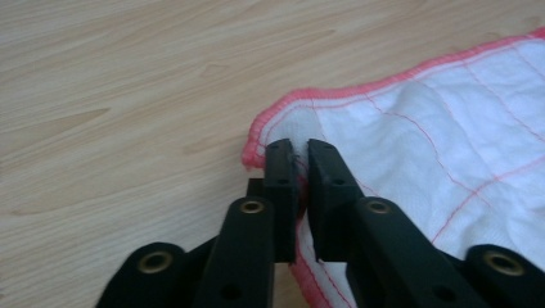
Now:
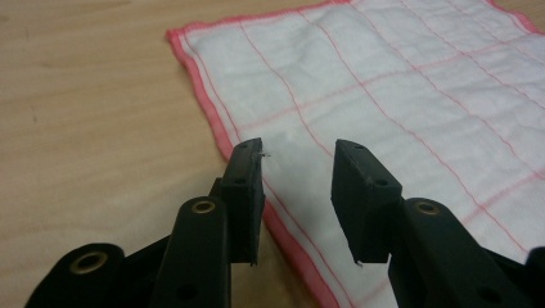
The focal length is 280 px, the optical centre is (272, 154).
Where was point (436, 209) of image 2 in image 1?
on the gripper
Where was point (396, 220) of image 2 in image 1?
on the gripper
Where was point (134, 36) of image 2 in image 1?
[111, 158]
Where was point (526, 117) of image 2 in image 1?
out of view
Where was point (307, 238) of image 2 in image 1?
out of view
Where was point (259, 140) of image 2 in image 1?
on the gripper
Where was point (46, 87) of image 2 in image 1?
[15, 244]
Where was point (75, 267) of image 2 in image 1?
on the gripper
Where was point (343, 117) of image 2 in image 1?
hidden
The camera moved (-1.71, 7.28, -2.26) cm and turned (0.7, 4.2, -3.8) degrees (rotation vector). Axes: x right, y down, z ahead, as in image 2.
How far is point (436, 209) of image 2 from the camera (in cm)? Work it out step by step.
Match in image 1: it moves with the camera, so can't triangulate
Depth by eye ≈ 6.8 cm
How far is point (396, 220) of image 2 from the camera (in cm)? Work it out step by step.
Match in image 1: it moves with the camera, so can't triangulate
Depth by eye ≈ 7.1 cm
